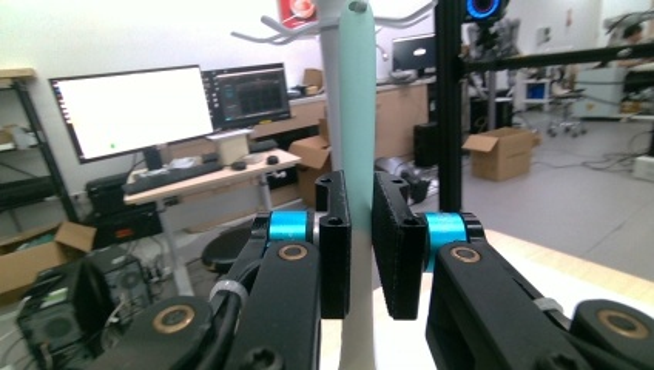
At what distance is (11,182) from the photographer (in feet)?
7.33

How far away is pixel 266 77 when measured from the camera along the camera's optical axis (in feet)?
6.40

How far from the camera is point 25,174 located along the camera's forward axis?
7.443 ft

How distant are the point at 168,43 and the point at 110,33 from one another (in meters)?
0.37

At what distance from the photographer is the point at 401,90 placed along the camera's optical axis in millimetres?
3311

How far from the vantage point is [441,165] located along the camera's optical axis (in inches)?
59.36

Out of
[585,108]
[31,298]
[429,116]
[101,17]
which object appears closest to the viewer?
[31,298]

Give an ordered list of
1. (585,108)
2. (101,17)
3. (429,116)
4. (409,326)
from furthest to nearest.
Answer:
(585,108)
(429,116)
(101,17)
(409,326)

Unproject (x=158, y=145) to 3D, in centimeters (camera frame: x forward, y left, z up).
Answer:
(163.5, 83.0, 19.4)

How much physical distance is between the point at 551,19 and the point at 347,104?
5323 mm

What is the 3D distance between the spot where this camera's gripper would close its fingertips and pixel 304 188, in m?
2.67

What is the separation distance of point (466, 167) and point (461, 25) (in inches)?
84.27

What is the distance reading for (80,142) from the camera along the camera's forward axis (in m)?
1.44

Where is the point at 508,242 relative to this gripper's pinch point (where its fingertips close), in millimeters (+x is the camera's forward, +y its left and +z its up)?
(641, -400, -123)

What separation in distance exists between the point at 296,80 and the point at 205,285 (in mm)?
1975

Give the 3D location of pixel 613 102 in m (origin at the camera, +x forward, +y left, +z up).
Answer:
(4.292, -3.693, 1.070)

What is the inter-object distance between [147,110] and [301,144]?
119.7 cm

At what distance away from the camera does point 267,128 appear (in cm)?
272.2

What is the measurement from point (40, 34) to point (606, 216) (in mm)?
3757

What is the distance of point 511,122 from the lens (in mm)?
3703

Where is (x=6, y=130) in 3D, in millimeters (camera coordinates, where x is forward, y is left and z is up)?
(2134, 2055, 353)

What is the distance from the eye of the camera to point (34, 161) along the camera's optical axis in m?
2.28

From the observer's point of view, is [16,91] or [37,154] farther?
[37,154]

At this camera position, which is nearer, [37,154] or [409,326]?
[409,326]

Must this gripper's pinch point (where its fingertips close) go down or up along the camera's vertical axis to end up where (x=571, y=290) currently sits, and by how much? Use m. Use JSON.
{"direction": "down", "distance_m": 0.170}

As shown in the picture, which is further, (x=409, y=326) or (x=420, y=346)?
(x=409, y=326)

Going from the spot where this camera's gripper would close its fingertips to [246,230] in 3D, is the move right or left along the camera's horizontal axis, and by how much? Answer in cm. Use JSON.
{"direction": "left", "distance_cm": 35.4}
